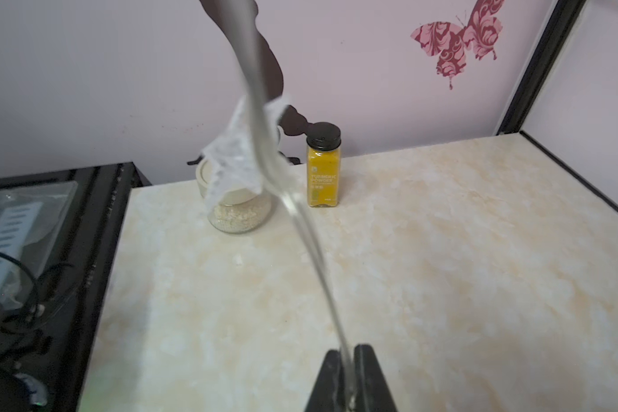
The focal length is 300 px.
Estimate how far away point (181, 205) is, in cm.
41.2
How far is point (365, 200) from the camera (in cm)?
45.5
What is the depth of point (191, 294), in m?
0.325
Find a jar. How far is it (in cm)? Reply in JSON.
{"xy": [322, 134], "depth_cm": 38.9}
